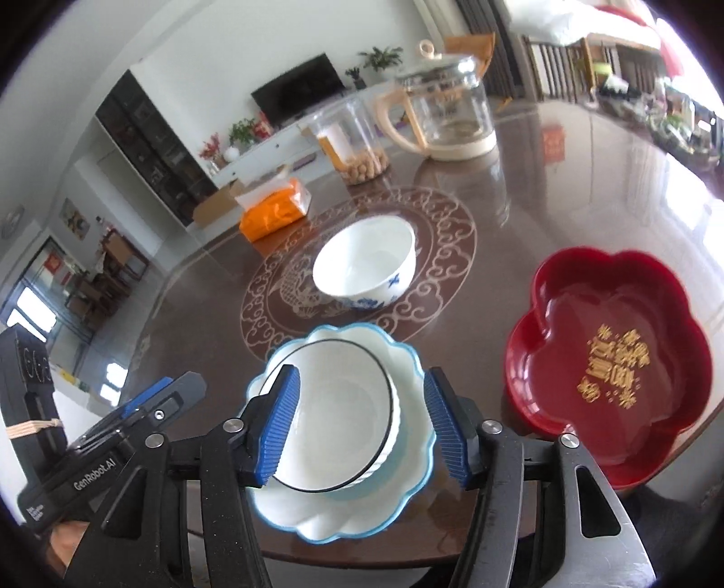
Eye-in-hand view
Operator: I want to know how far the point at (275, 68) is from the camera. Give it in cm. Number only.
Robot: 200.7
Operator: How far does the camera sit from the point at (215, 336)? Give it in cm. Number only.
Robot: 41.6
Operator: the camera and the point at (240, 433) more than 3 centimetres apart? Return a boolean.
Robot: true
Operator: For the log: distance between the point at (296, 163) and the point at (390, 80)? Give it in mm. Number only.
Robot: 1294
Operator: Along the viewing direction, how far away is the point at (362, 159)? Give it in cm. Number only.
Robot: 48.2
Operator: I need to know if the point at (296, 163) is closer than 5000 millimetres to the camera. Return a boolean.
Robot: true
